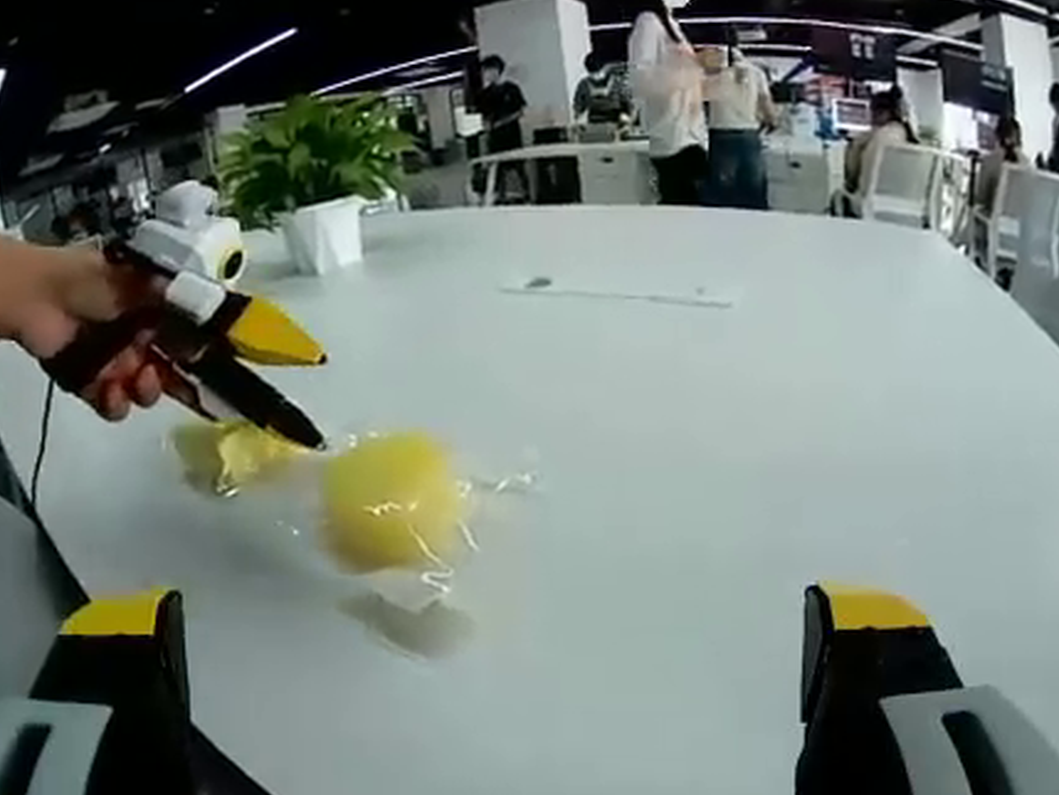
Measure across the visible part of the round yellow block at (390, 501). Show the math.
Actual span ≈ 7.7 cm
Edges: (324, 506), (462, 496)
Apparent span = sqrt((462 - 324)^2 + (506 - 496)^2) = 138 px
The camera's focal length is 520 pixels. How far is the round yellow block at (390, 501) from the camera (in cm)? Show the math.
Distance from the camera = focal length * actual span / apparent span = 520 * 7.7 / 138 = 29.0 cm
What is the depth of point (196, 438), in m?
0.346
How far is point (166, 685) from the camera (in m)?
0.066
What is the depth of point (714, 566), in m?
0.233
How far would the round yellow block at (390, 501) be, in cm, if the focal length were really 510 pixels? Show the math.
Distance from the camera = focal length * actual span / apparent span = 510 * 7.7 / 138 = 28.5 cm
